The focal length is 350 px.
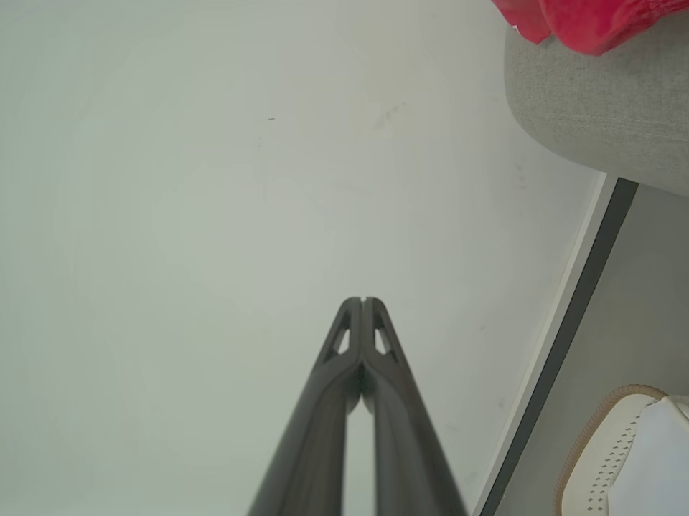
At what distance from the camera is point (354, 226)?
0.577 metres

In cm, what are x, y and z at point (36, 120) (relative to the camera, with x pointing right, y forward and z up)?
(-44.0, 52.6, 19.7)

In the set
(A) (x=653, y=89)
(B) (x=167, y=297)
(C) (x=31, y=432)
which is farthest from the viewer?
(C) (x=31, y=432)

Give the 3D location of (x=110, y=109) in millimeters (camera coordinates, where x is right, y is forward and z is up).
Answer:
(-329, 521, 209)

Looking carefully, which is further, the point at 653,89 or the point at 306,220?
the point at 306,220

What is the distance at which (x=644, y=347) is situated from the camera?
51.8 centimetres

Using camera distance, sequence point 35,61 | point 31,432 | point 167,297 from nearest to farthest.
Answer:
point 35,61
point 167,297
point 31,432

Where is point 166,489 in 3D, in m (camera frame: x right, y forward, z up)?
(-0.430, 0.815, -0.559)

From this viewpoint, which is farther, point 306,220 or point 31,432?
point 31,432

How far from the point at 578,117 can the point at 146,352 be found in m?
0.746

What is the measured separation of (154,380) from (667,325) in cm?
90.3

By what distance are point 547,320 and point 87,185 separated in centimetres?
81.6

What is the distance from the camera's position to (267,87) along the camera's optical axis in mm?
510

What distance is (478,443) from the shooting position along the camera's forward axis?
29.56 inches

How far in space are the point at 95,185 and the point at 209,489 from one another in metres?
0.716

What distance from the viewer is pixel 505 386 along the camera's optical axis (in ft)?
2.279

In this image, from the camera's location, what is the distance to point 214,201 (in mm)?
568

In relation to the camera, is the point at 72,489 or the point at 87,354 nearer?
the point at 87,354

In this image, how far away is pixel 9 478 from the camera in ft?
2.652

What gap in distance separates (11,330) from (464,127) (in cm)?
86.9

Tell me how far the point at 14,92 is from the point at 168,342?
437 mm

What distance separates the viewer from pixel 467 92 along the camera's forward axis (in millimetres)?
507

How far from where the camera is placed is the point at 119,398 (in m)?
0.713
